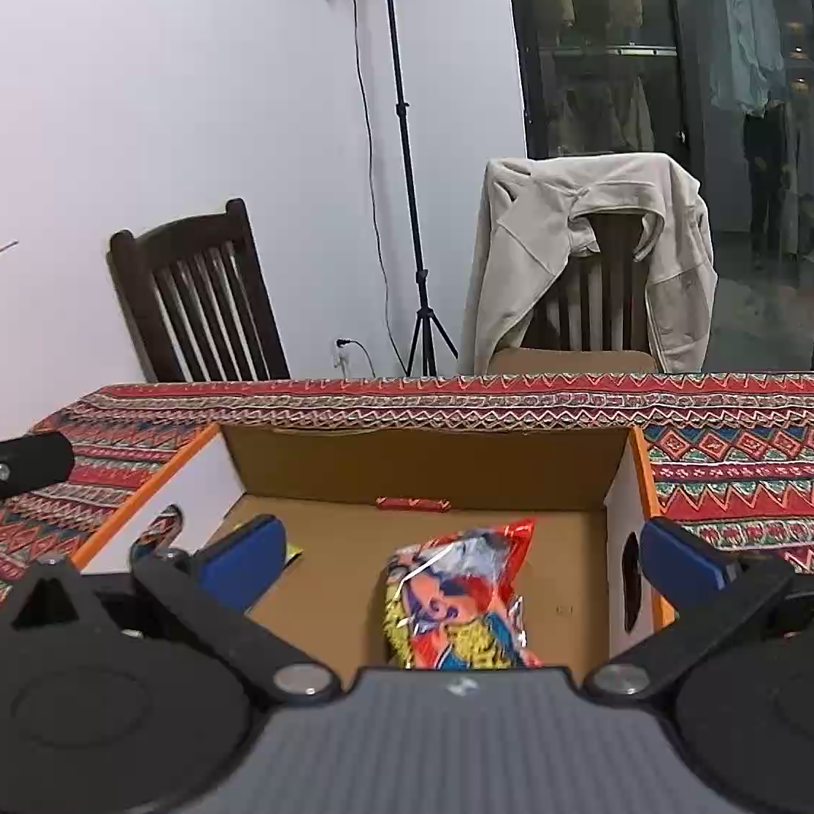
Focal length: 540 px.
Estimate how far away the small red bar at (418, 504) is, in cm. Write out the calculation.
Real size ~ 5.9 cm
Edge pixels: (374, 502), (450, 507)
Apparent size = sqrt((450 - 374)**2 + (507 - 502)**2) = 76 px
Depth = focal length * real size / apparent size = 540 * 5.9 / 76 = 41.9 cm
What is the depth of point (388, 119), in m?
1.555
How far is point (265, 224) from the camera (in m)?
1.186
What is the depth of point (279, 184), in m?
1.232
